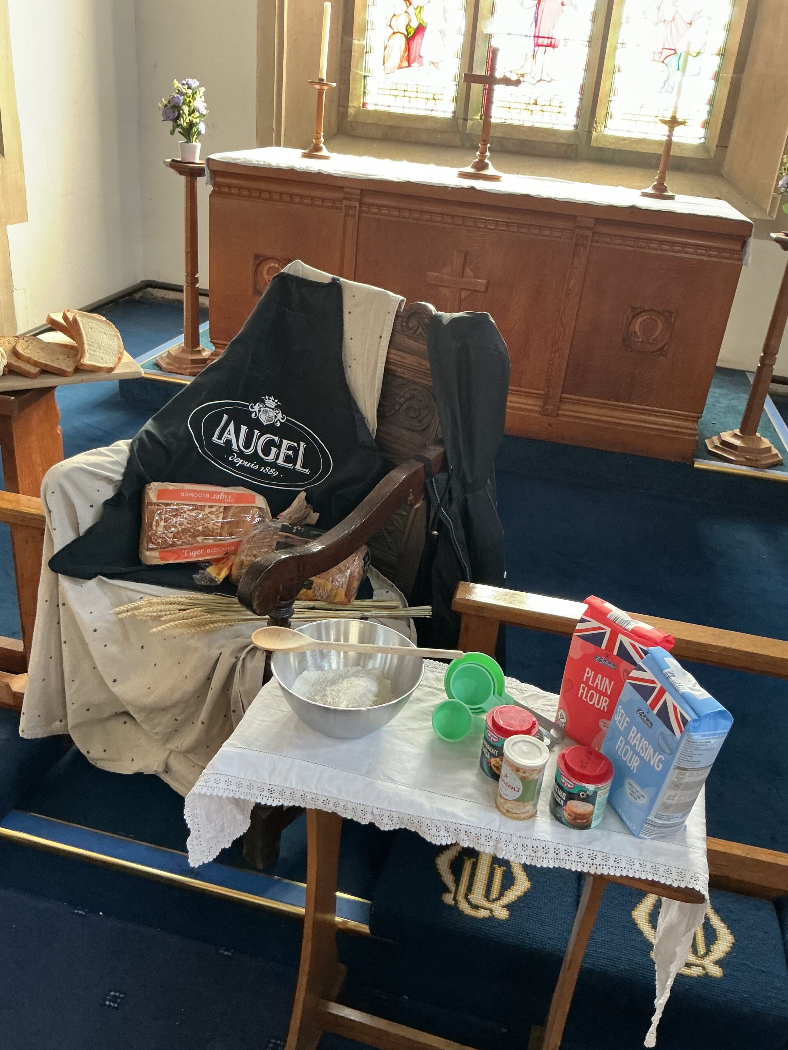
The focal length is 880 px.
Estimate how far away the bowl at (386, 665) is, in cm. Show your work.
Endpoints: (271, 669), (424, 669)
Real size ≈ 22.5 cm
Size in pixels = 424 - 271 = 153 px
Depth = focal length · real size / size in pixels = 880 · 22.5 / 153 = 129.4 cm
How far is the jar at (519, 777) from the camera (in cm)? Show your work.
Endpoints: (528, 735), (512, 819)
Real size ≈ 11.3 cm
Size in pixels = √((528 - 512)² + (819 - 735)²) = 86 px
Depth = focal length · real size / size in pixels = 880 · 11.3 / 86 = 115.6 cm
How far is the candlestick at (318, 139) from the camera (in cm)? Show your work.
Endpoints: (322, 80), (315, 158)
Real size ≈ 35.5 cm
Size in pixels = √((322 - 315)² + (158 - 80)²) = 78 px
Depth = focal length · real size / size in pixels = 880 · 35.5 / 78 = 400.5 cm
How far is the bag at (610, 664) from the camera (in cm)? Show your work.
Endpoints: (631, 617), (567, 736)
Real size ≈ 19.6 cm
Size in pixels = √((631 - 567)² + (736 - 617)²) = 135 px
Depth = focal length · real size / size in pixels = 880 · 19.6 / 135 = 127.8 cm
